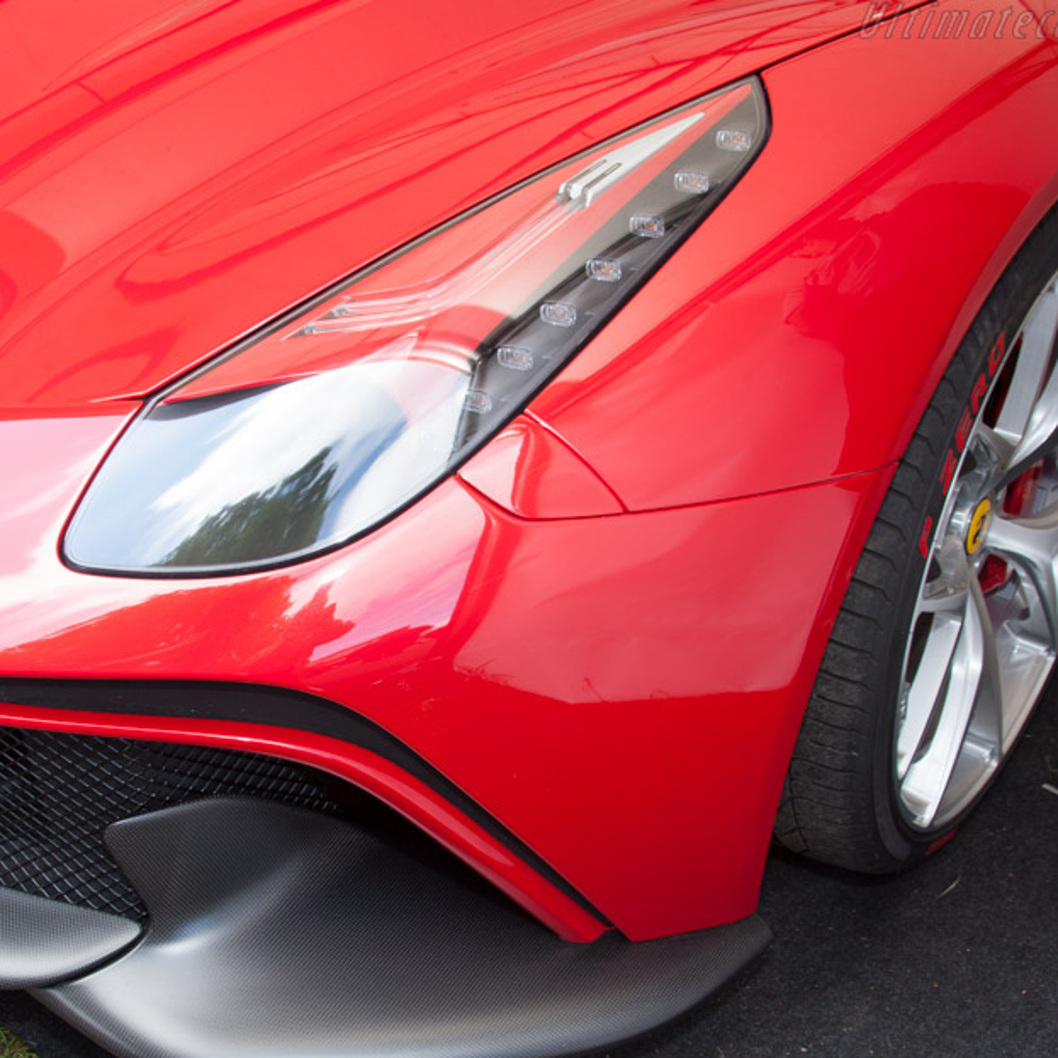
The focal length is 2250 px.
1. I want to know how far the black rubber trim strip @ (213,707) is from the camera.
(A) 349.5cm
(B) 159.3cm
B
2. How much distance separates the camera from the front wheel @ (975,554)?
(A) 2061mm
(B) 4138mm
A
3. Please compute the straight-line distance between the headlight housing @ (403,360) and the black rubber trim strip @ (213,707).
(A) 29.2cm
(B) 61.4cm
A
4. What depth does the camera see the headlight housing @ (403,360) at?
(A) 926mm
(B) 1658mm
B
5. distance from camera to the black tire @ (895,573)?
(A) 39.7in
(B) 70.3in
B
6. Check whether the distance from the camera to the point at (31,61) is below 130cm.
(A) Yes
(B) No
B
